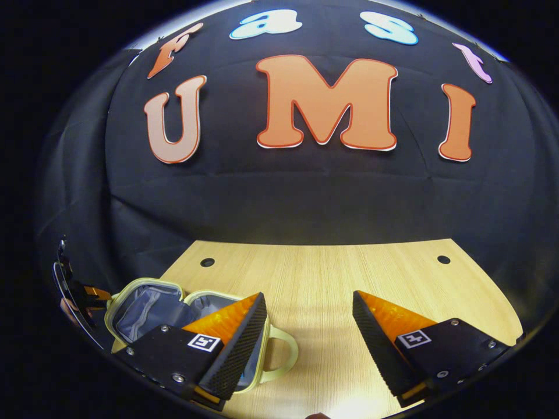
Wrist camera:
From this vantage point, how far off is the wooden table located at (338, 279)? 19.0 inches
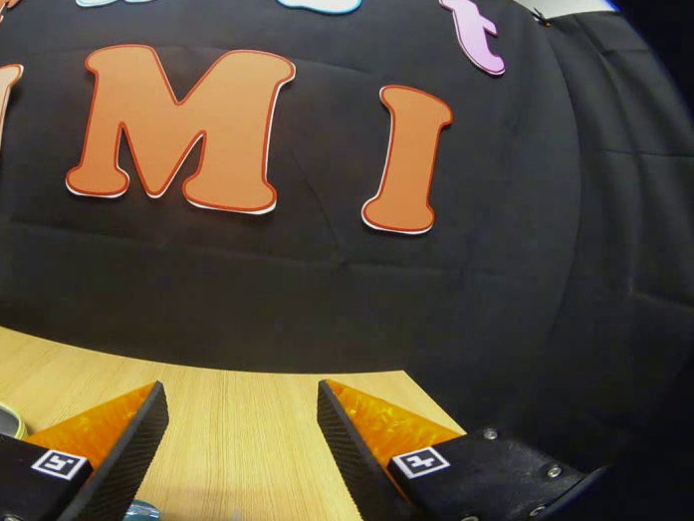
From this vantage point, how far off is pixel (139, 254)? 18.0 inches
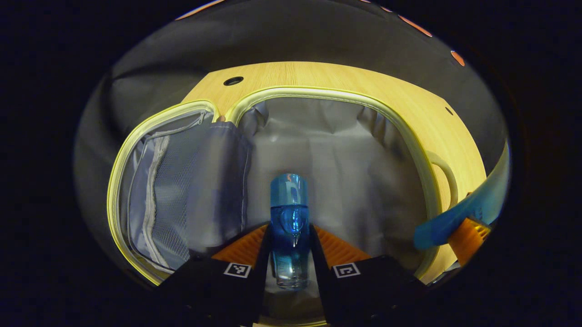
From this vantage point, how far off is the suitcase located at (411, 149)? 5.1 inches
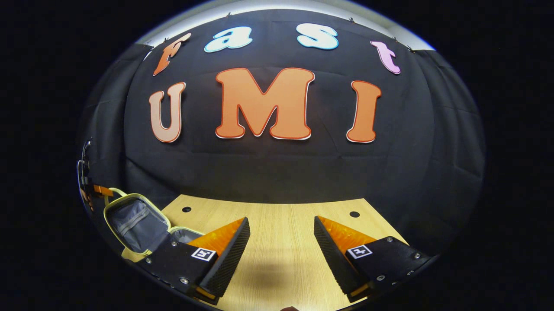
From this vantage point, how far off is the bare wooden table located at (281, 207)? 25.5 inches
